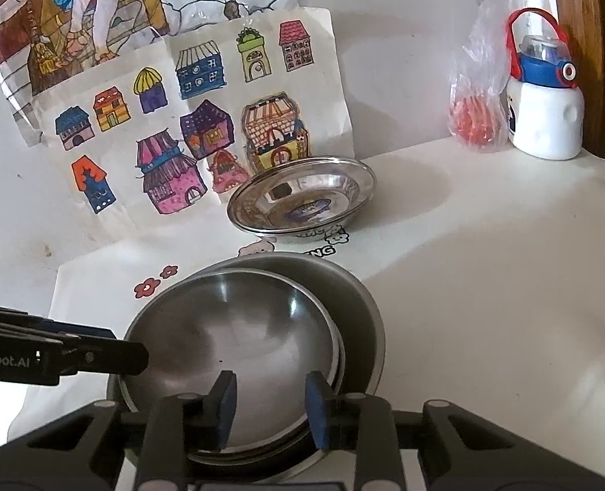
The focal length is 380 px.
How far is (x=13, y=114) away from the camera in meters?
0.36

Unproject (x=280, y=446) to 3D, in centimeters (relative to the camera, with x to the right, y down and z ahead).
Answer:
(-0.8, 8.4, 14.2)

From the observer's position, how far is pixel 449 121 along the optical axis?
49.1 centimetres

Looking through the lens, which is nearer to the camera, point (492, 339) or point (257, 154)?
point (492, 339)

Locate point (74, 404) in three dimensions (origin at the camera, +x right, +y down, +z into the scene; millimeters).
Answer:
(-208, 142, 277)

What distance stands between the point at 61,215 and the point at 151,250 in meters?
0.15

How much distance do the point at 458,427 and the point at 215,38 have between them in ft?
1.47

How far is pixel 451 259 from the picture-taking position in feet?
1.08

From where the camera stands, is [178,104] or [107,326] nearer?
[107,326]

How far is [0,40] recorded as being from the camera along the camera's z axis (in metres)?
0.29

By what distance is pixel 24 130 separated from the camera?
37.2 centimetres

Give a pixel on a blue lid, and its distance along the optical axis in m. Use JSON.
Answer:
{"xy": [536, 71], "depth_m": 0.374}

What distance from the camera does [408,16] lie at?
0.43 metres

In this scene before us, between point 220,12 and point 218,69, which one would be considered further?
point 218,69

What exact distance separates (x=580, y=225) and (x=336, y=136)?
0.32 meters

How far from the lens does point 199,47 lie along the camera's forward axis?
0.39 metres

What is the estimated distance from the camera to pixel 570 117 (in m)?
0.38

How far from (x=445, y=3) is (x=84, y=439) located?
582mm
